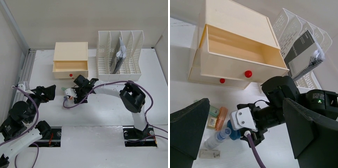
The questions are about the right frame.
Q: Which is closer to the camera if you compare the white eraser at column 210, row 153 and the surface at column 290, row 107?
A: the surface at column 290, row 107
Q: What's the additional depth of the surface at column 231, row 140 compared with the surface at column 267, row 83? No need to be exact.
A: 110 mm
Q: Where along the depth axis is the surface at column 336, row 82, counting from the camera? No need to be exact.
A: 886 mm
Q: What's the depth of the surface at column 258, row 108 in this frame? No need to be exact.
A: 395 mm
Q: The surface at column 193, row 28 closer than 980 mm to the lens? (Y/N)
A: Y
Q: What's the z-distance of the surface at column 298, row 105 from the camera? No need to be exact.
A: 115 mm
